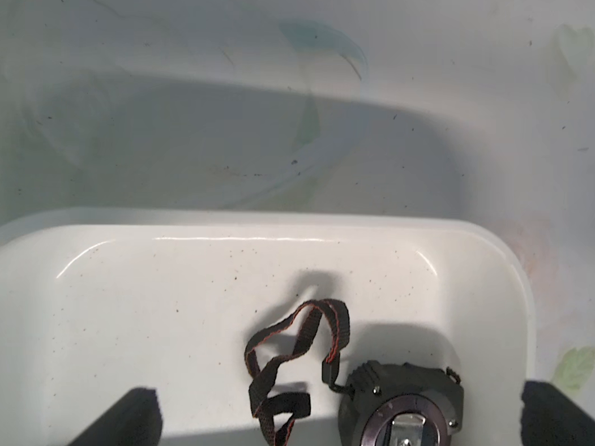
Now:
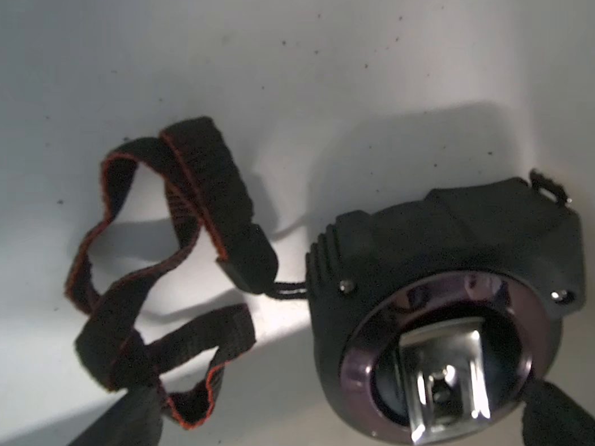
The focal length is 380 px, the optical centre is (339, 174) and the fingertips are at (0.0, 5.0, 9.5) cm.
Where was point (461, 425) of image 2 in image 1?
out of view
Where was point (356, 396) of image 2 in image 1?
[368, 444]
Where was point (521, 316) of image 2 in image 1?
[438, 427]
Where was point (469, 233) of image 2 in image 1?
[424, 382]
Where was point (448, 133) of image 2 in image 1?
[417, 338]
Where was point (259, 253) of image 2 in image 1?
[336, 365]
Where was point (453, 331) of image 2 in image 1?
[413, 424]
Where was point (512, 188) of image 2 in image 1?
[438, 372]
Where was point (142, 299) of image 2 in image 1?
[275, 373]
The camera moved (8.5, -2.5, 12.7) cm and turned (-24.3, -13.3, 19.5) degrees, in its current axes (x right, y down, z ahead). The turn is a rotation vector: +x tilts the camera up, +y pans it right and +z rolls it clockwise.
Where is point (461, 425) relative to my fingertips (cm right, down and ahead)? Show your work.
In image 1: out of view, so can't triangulate
Depth ≈ 9.0 cm
Right of the camera ≈ 2.9 cm
Down from the camera ≈ 5.5 cm
Offset = (right, down, depth) - fingertips = (2.9, 5.5, 9.0) - (0.0, 5.0, 9.5) = (2.9, 0.5, -0.5) cm
Is that point where the fingertips would close? maybe
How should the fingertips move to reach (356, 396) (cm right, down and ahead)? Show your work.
In image 1: (368, 444)
Lens distortion: small, but non-square pixels can throw off triangulation
Depth ≈ 8.7 cm
Right of the camera ≈ 0.4 cm
Down from the camera ≈ 4.7 cm
Offset = (right, down, depth) - fingertips = (0.4, 4.7, 8.7) - (0.0, 5.0, 9.5) = (0.4, -0.3, -0.8) cm
Is that point where the fingertips would close? yes
